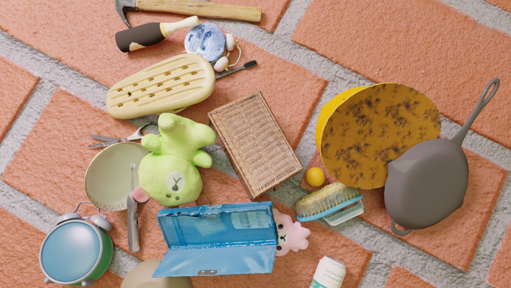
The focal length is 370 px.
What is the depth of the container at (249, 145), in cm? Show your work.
Opposite edges: (231, 101), (277, 187)
Real span across the line of sight ≈ 19.5 cm
Span in the image = √((277 − 231)² + (187 − 101)²) = 98 px
Distance = focal length × real span / span in the image = 370 × 19.5 / 98 = 73.6 cm
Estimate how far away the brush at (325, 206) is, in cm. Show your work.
Opposite edges: (297, 220), (358, 192)
Real span across the line of sight ≈ 13.7 cm
Span in the image = √((358 − 297)² + (220 − 192)²) = 67 px
Distance = focal length × real span / span in the image = 370 × 13.7 / 67 = 75.7 cm
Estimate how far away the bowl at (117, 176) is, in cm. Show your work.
Opposite edges: (125, 141), (103, 210)
Real span across the line of sight ≈ 14.4 cm
Span in the image = √((125 − 103)² + (210 − 141)²) = 72 px
Distance = focal length × real span / span in the image = 370 × 14.4 / 72 = 74.0 cm
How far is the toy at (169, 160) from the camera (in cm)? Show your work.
Opposite edges: (181, 116), (167, 207)
Real span across the line of sight ≈ 18.3 cm
Span in the image = √((181 − 167)² + (207 − 116)²) = 92 px
Distance = focal length × real span / span in the image = 370 × 18.3 / 92 = 73.6 cm
